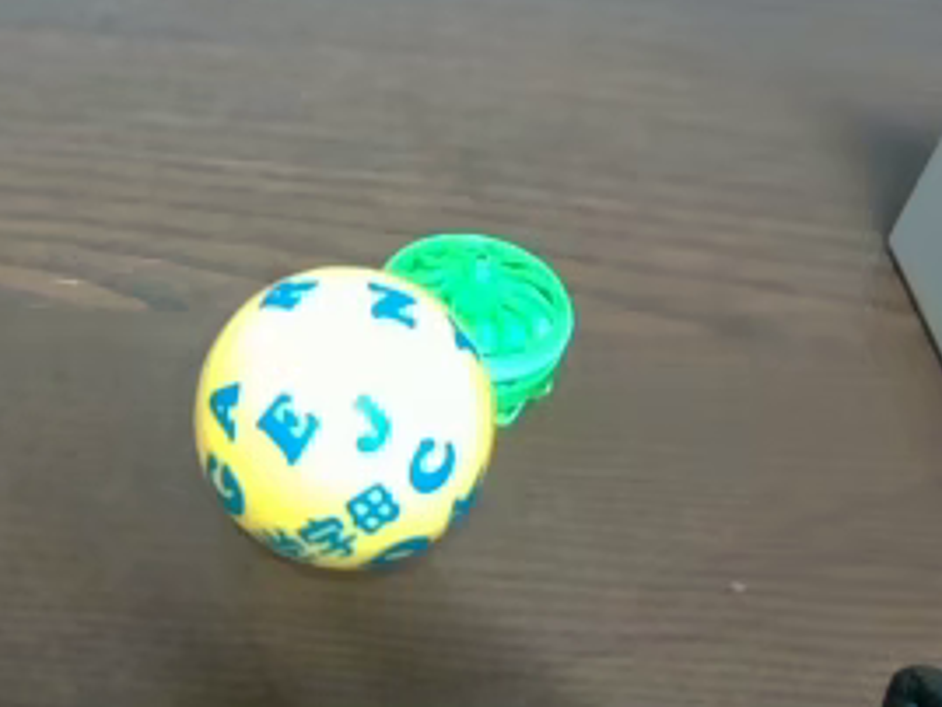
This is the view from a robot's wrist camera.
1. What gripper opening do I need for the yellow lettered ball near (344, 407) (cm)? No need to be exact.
That'd be about 6 cm.
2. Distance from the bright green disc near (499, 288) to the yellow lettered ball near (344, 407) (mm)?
It's about 83 mm.
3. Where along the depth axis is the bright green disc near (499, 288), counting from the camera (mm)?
I'd estimate 290 mm.
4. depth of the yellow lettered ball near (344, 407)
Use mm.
About 222 mm.
